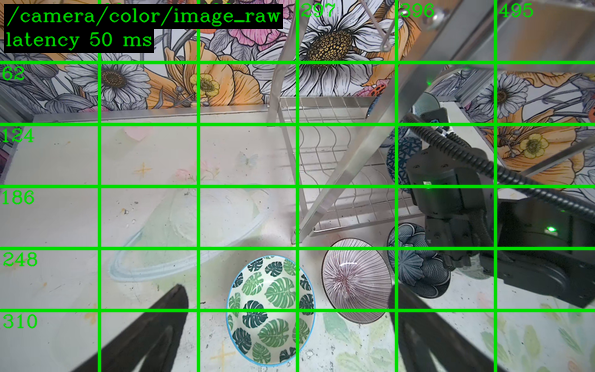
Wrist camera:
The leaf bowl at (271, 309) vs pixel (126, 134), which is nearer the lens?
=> the leaf bowl at (271, 309)
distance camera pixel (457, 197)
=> 215 mm
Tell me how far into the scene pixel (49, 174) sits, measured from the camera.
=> 361 mm
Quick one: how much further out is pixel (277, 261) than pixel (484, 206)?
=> 113 mm
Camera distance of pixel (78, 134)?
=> 404 mm
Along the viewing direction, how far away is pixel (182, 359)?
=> 284 mm
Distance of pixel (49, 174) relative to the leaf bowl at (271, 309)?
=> 436 mm
